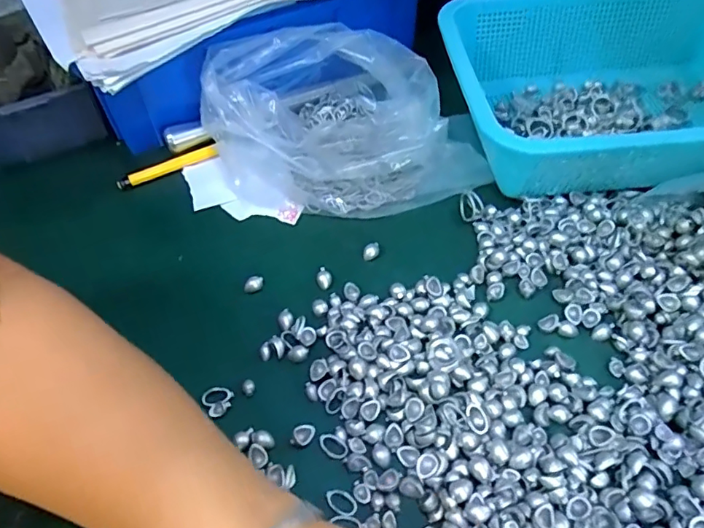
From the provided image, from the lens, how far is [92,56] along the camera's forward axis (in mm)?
344

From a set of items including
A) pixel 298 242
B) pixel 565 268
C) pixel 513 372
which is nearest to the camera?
pixel 513 372

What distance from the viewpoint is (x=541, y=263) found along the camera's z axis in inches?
13.36

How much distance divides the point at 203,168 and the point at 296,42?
0.121m

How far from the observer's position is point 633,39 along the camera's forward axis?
447mm

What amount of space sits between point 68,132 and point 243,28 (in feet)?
0.570

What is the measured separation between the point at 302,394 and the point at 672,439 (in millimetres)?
193

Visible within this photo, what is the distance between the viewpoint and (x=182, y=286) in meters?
0.350

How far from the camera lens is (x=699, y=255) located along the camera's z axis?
303 mm

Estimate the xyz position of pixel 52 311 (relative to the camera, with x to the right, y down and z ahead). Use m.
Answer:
(-0.135, 0.022, 0.238)

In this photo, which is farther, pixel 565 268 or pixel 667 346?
pixel 565 268

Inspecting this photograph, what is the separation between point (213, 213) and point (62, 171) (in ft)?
0.507

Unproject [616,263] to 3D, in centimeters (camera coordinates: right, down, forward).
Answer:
(16.5, 0.0, 33.0)

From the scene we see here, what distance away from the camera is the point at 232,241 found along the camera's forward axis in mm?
372

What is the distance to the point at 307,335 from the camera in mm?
315

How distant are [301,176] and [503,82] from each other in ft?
0.653

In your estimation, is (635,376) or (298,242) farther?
(298,242)

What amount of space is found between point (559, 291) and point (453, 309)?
68 millimetres

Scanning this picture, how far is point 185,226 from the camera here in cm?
38.4

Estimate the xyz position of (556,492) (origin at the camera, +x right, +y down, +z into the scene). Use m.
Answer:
(0.096, 0.107, 0.246)

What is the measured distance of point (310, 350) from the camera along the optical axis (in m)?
0.311

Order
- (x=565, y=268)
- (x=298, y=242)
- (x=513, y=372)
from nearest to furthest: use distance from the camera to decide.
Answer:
(x=513, y=372), (x=565, y=268), (x=298, y=242)

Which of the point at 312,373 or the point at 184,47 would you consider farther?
the point at 184,47
